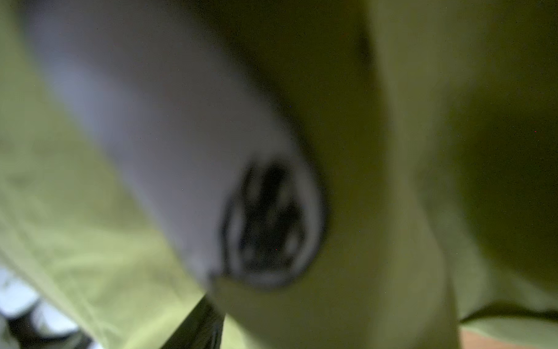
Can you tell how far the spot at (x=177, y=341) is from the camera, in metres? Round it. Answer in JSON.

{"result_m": 0.07}

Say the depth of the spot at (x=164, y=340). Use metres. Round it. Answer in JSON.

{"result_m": 0.14}

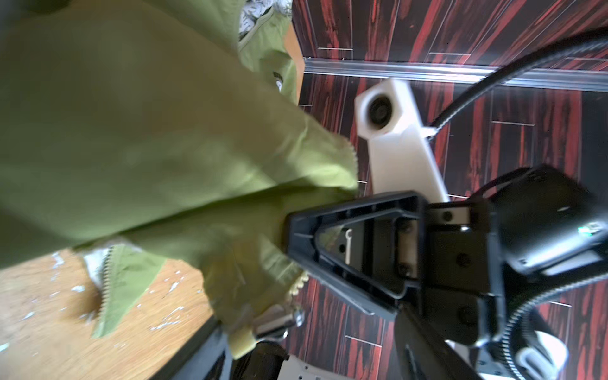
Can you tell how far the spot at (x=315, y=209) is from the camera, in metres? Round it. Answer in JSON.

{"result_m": 0.09}

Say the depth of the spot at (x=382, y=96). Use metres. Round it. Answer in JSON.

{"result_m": 0.14}

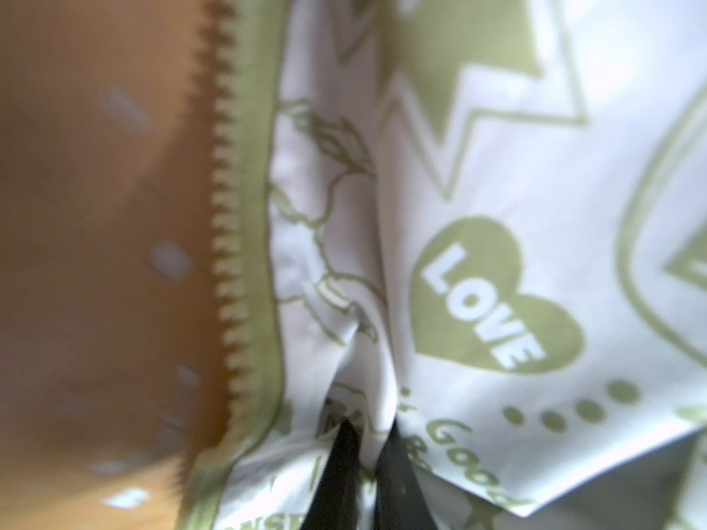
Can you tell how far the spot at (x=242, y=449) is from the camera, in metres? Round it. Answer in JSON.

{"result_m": 0.08}

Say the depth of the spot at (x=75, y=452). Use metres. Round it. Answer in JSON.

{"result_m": 0.07}

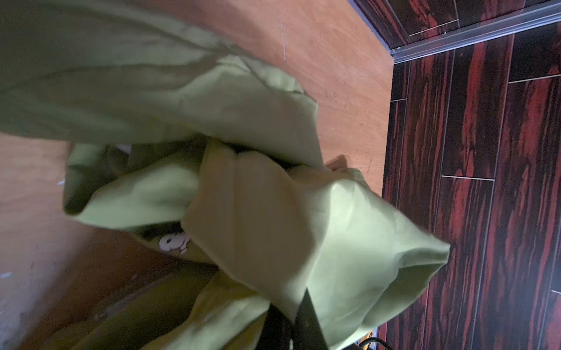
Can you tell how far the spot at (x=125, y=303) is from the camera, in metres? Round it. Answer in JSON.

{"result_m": 0.17}

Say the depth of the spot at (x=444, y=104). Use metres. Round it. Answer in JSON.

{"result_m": 0.58}

